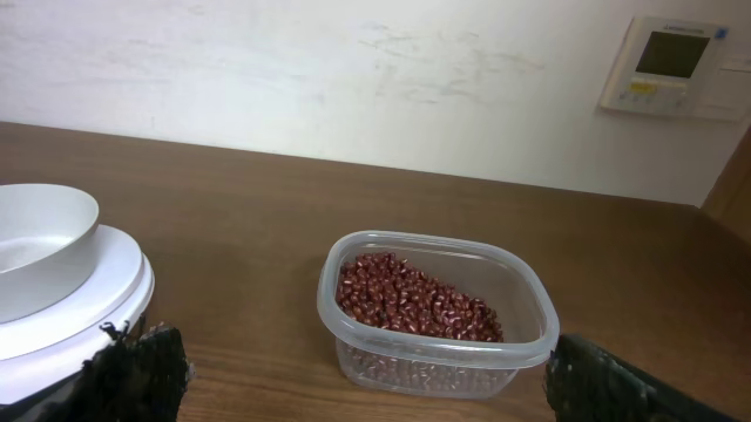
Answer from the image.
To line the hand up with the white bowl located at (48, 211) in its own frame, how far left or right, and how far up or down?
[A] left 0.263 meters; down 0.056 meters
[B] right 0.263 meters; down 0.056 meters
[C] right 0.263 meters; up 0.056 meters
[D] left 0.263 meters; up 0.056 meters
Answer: [A]
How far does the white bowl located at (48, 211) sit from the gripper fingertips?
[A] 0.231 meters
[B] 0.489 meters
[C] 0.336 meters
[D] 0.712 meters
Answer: [C]
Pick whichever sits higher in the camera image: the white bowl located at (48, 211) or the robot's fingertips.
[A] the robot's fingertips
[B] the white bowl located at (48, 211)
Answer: [B]
